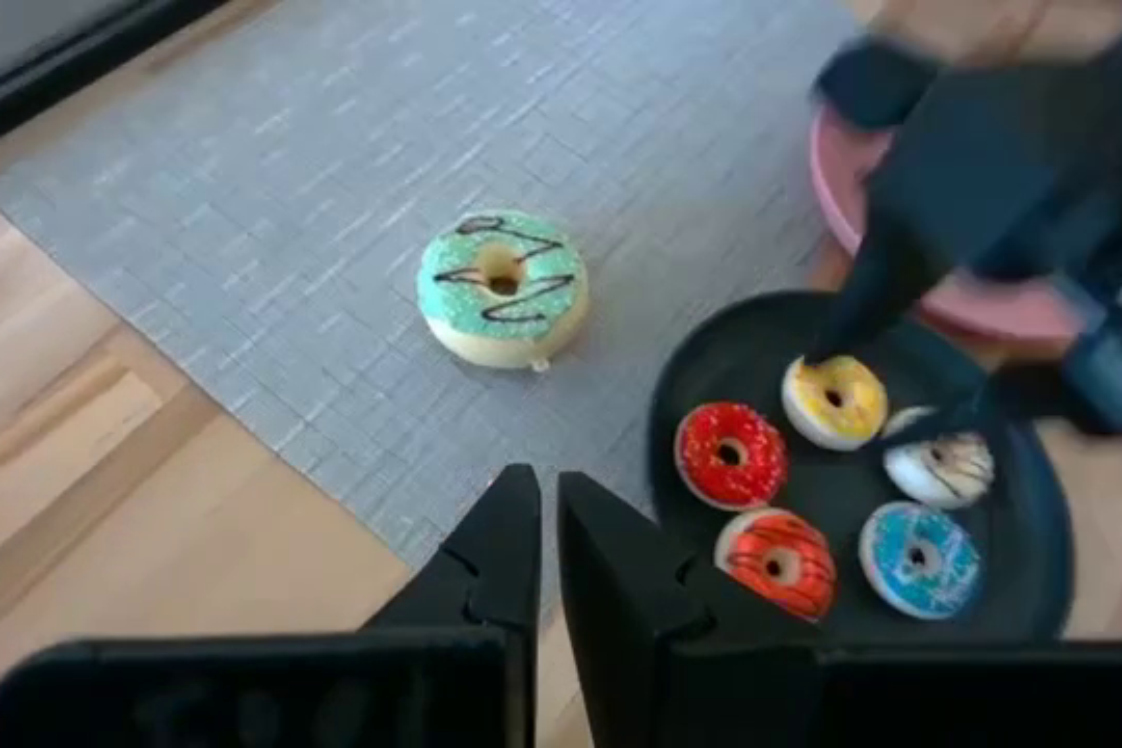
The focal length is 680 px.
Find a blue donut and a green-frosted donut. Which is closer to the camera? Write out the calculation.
Blue donut: at (919, 559), depth ≈ 29.3 cm
Green-frosted donut: at (499, 271), depth ≈ 33.1 cm
Depths: 29.3 < 33.1
Answer: blue donut
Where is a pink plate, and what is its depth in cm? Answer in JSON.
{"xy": [1021, 312], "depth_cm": 35.7}
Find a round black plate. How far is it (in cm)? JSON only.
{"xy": [730, 360], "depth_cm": 33.4}
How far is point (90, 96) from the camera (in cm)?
38.1
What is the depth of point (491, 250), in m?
0.328
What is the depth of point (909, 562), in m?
0.289
